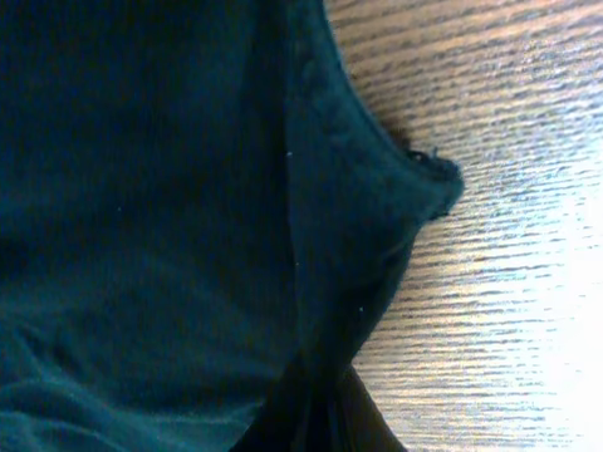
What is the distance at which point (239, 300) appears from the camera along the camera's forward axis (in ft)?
0.311

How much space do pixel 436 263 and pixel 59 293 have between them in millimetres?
96

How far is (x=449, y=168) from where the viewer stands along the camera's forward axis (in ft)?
0.253

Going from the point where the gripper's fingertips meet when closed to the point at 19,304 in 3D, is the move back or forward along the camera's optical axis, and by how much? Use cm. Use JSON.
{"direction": "forward", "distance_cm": 2.0}

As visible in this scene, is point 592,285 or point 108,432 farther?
point 108,432

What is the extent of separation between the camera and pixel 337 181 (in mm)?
81

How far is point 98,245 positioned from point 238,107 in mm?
52

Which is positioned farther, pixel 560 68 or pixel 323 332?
pixel 323 332

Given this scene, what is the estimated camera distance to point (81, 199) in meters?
0.101

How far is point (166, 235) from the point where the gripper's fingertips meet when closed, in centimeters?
4.8

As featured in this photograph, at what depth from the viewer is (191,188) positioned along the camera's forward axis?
0.299ft

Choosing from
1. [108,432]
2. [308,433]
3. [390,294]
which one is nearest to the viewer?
[308,433]

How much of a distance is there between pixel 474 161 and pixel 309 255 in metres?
0.038

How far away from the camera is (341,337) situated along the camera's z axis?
0.297 ft

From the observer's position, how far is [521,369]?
0.285 feet

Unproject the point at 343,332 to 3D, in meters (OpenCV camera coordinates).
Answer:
(0.009, 0.024, 0.090)

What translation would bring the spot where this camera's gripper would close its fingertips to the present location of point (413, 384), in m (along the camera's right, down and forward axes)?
(0.023, 0.003, 0.001)

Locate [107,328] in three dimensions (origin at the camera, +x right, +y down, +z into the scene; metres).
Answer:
(-0.052, 0.028, 0.112)

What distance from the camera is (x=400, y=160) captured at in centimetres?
7.7

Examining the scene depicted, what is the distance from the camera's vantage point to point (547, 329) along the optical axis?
0.082 m

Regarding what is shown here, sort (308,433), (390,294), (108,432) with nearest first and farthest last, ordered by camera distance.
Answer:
(308,433)
(390,294)
(108,432)

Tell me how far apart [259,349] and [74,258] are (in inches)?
2.06

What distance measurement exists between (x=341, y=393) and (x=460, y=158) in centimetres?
4.8

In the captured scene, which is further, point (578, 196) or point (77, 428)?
point (77, 428)

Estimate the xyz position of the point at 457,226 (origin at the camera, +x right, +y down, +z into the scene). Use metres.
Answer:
(0.031, 0.000, 0.081)

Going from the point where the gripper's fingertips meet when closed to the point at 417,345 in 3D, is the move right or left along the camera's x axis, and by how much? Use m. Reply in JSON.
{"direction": "right", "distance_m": 0.023}

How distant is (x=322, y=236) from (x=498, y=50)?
1.85 inches
